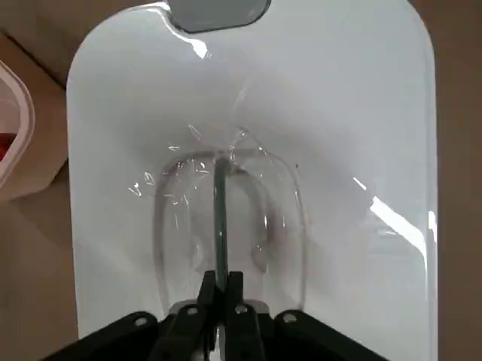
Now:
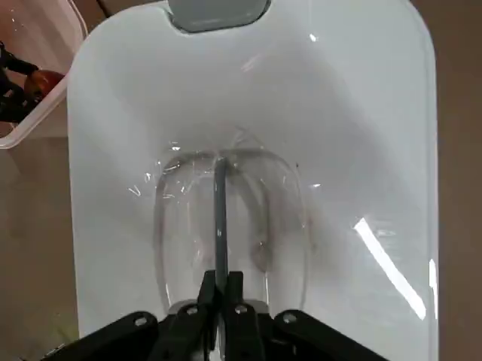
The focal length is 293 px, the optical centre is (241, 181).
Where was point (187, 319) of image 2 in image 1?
on the gripper
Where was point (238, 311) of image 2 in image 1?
on the gripper
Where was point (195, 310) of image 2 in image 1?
on the gripper
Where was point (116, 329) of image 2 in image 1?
on the gripper
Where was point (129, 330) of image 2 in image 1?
on the gripper
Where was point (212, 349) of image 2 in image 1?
on the gripper
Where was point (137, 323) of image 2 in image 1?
on the gripper
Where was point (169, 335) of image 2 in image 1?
on the gripper
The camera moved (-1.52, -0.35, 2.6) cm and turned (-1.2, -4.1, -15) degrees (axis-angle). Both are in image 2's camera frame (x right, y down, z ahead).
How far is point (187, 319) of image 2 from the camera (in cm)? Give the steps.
Same point in image 1: it moves with the camera, so can't triangulate
Estimated depth ≈ 10.3 cm
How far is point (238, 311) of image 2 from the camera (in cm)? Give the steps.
Same point in image 1: it moves with the camera, so can't triangulate
Estimated depth ≈ 10.7 cm
